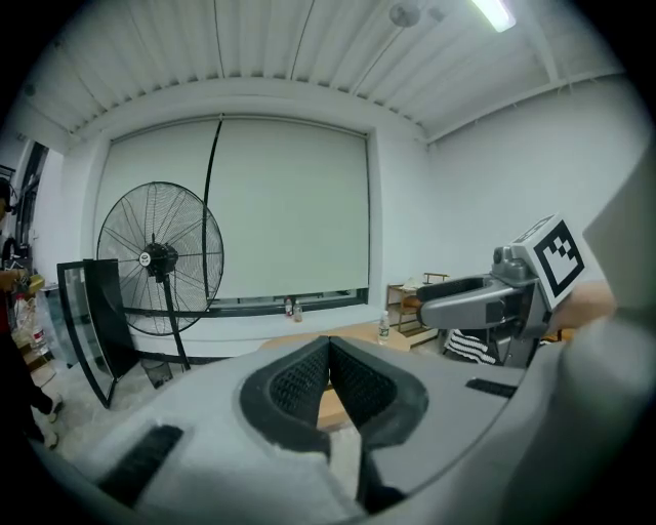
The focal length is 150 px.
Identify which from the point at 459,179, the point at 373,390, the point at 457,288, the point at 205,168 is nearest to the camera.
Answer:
the point at 373,390

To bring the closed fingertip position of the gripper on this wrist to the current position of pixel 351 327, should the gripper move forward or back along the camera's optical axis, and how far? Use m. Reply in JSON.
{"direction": "forward", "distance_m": 1.103}

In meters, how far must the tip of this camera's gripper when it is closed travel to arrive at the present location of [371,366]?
0.044

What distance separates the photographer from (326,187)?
158.3 cm

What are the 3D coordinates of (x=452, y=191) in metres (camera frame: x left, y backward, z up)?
(-1.700, -1.681, 0.982)

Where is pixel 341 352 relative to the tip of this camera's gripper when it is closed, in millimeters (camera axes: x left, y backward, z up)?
(-1, 18, -5)

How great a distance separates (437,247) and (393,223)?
0.927m

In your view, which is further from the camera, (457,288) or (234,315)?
(234,315)

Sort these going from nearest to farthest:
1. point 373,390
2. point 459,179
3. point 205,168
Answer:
point 373,390 → point 205,168 → point 459,179

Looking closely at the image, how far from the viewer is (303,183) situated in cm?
149.6

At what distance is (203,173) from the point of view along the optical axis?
114.3cm

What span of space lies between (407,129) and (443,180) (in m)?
0.885

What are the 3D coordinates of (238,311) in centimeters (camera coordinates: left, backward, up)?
(98.0, -150.0, -52.9)

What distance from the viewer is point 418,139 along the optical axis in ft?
5.777

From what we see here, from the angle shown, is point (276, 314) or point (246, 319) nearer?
point (246, 319)

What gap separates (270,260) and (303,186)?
0.841 m

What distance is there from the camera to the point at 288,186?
4.742ft

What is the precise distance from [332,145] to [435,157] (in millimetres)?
1602

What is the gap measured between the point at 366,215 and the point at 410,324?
1.466 metres

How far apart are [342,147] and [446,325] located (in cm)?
207.8

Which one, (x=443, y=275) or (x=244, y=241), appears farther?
(x=443, y=275)

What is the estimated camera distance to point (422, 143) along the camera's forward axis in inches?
71.28

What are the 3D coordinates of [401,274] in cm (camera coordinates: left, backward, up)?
(-86.8, -175.0, -14.1)

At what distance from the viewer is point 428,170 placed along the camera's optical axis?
1859 mm

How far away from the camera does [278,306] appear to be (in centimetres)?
169.8

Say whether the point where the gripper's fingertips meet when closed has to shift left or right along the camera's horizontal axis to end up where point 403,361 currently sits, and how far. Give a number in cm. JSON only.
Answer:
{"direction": "right", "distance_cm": 3.2}

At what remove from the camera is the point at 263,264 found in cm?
143.0
